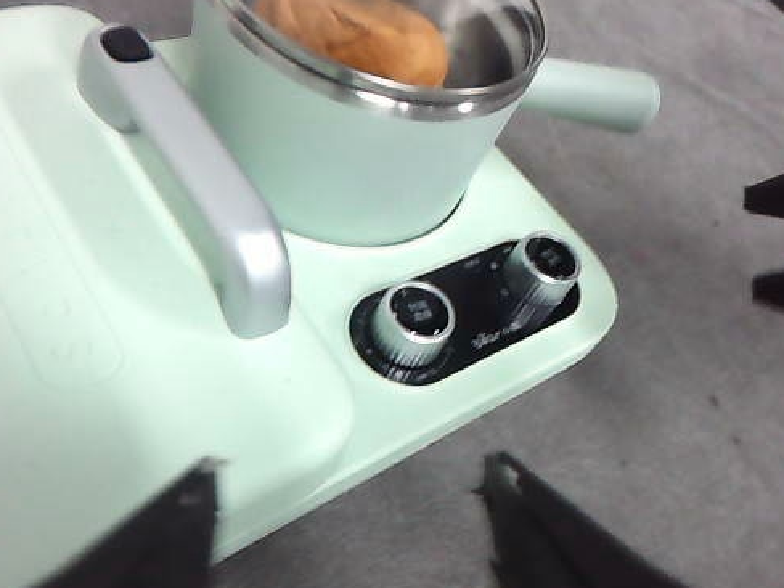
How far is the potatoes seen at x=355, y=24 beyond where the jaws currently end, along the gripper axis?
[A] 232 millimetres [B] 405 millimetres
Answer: [A] 232 millimetres
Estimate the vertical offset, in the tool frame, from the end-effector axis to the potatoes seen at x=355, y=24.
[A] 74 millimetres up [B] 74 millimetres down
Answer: [A] 74 millimetres up
